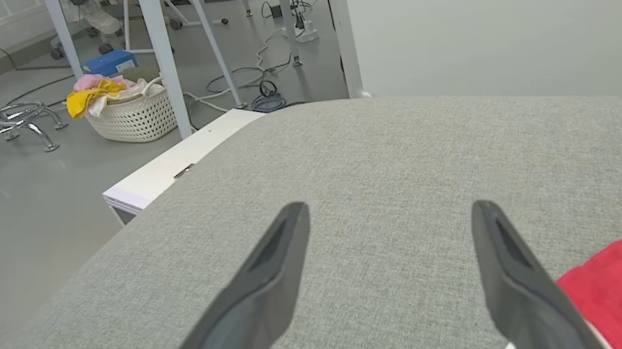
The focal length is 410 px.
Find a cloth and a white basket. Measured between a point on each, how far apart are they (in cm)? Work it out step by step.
Cloth: pixel (80, 98), depth ≈ 117.3 cm
White basket: pixel (135, 119), depth ≈ 120.4 cm
Offset in the image plane ≈ 16.0 cm
Depth offset = 120.4 − 117.3 = 3.1 cm
Straight-line distance = √(offset in the image plane² + depth offset²) = √(16.0² + 3.1²) = 16.3 cm
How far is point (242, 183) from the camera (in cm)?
32.8
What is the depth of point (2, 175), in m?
1.322
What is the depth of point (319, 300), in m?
0.215
